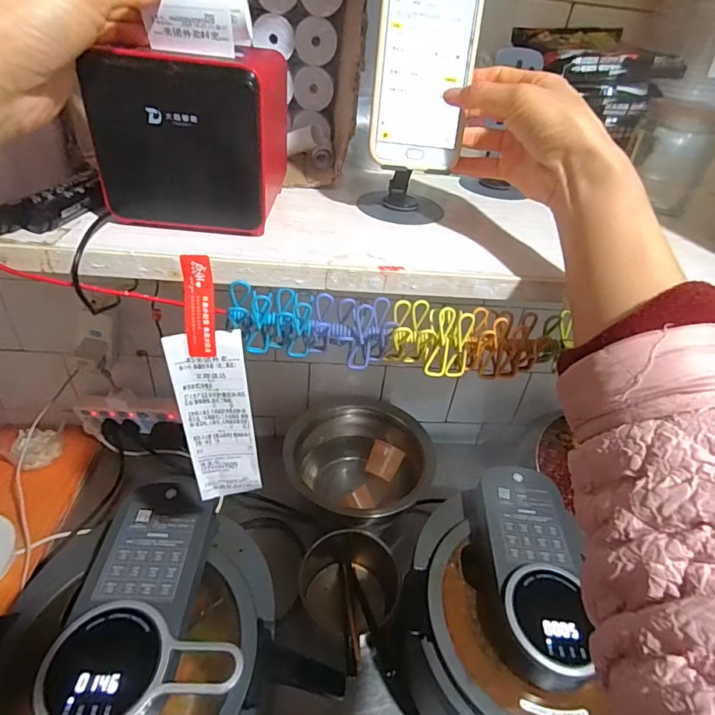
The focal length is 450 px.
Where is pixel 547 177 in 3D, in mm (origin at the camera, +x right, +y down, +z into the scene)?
(133, -127, 308)

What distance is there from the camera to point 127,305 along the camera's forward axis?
2.580 ft

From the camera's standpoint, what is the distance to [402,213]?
40.5 centimetres

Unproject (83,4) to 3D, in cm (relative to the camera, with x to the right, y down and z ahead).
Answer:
(-13.2, -17.0, 20.8)

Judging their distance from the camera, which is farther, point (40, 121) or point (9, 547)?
point (9, 547)

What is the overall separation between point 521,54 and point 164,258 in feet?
1.340

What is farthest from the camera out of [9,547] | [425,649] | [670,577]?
[9,547]

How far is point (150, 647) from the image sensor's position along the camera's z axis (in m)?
0.486

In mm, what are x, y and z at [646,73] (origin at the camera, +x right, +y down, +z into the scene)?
(319, -316, 479)

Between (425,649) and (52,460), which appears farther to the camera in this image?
(52,460)

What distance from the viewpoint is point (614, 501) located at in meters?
0.218

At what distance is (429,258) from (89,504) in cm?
82.1

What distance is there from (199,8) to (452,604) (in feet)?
2.211

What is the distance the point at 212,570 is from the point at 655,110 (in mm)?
752

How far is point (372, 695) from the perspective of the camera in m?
0.685

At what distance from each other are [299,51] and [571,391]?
17.53 inches

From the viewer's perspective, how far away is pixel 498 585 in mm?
591

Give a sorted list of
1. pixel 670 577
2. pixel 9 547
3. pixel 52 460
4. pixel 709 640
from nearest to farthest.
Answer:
pixel 709 640, pixel 670 577, pixel 9 547, pixel 52 460

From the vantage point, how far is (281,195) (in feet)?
1.366

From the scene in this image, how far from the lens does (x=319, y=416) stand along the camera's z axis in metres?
0.870

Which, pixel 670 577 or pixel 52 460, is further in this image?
pixel 52 460

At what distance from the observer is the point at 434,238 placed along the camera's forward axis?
0.375 metres

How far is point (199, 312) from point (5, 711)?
463 millimetres
